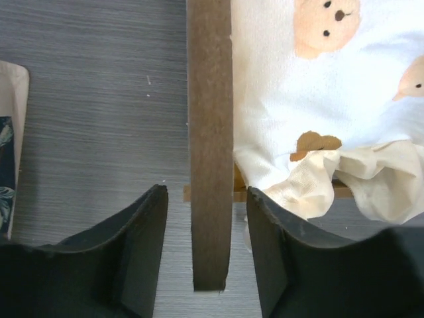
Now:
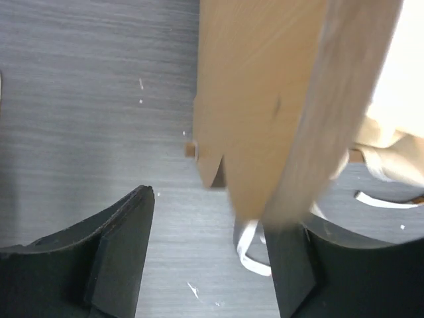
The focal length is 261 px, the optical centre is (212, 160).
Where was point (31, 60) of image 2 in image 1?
[55, 61]
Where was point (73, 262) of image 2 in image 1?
on the gripper
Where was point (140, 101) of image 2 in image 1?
[148, 95]
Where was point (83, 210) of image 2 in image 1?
[95, 194]
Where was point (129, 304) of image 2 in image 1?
on the gripper
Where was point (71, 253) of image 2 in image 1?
on the gripper
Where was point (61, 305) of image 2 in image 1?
on the gripper
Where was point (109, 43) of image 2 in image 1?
[121, 45]
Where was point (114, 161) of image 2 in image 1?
[124, 149]
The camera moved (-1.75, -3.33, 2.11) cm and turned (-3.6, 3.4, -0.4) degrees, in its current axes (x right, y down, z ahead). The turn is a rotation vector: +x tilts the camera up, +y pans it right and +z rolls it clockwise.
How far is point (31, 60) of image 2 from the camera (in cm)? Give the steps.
Match in image 1: (55, 61)
Lens distortion: small
With the camera's turn undone = (55, 61) rotated by (3.6, -3.4, 0.4) degrees = (29, 36)
Parallax in y = 36 - 60 = -24 px
Pixels from centre = 36 - 160 = -124 px
Depth = (focal length * move down - pixels from centre * move ahead) / parallax = (261 * (-3.33) - (-124) * 2.11) / (-24) = (-869.13 - (-261.64)) / (-24) = -607.49 / (-24) = 25.3 cm
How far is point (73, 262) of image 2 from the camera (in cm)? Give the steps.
Match in image 1: it moves with the camera, so can't triangulate
Depth: about 6.2 cm
